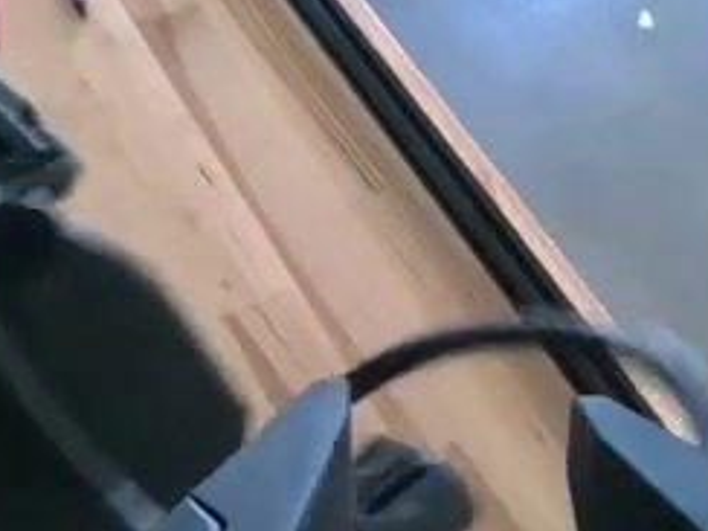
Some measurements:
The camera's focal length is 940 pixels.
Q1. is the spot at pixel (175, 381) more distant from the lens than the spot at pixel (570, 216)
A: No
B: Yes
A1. A: No

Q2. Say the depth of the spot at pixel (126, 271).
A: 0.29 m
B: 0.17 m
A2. B: 0.17 m

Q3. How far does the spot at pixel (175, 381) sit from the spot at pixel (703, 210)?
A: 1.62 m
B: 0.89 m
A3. A: 1.62 m

